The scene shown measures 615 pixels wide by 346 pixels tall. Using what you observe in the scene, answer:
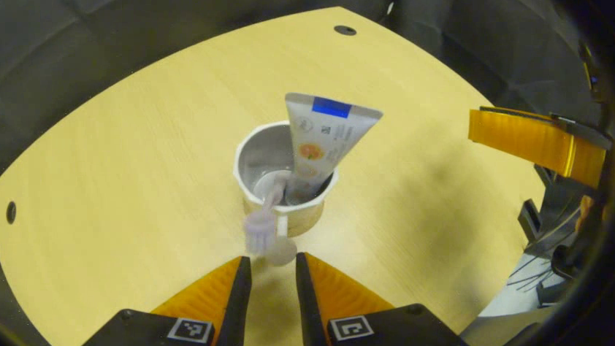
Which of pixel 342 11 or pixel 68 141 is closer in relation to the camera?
pixel 68 141

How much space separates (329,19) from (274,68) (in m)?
0.275

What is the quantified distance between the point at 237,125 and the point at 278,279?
23.6 cm

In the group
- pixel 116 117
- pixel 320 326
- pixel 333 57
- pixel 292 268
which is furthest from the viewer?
pixel 333 57

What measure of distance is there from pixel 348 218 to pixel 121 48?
537 mm

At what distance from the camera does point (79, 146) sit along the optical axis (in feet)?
0.846

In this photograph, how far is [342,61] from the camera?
39.7cm

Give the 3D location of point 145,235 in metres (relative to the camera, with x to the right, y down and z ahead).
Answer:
(-0.199, 0.095, 0.234)

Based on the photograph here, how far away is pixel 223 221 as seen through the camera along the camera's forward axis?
257 millimetres

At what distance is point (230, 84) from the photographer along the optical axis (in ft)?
1.119

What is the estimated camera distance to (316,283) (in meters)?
0.109

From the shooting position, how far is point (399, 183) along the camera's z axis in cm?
31.4

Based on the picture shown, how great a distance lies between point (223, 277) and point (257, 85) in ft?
1.081

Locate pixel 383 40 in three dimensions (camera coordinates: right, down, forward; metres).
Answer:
(0.199, -0.348, 0.455)

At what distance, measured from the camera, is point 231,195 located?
0.270 meters

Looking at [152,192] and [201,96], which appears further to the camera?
[201,96]

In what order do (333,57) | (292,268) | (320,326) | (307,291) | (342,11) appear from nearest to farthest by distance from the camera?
(320,326) < (307,291) < (292,268) < (333,57) < (342,11)

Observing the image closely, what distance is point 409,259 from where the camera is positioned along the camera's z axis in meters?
0.269

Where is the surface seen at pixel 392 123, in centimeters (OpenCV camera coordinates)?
(14.1, -8.7, 35.5)

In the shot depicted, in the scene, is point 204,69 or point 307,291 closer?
point 307,291

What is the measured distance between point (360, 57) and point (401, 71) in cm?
9.1

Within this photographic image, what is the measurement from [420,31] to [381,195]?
67.6 cm

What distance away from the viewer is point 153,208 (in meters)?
0.250
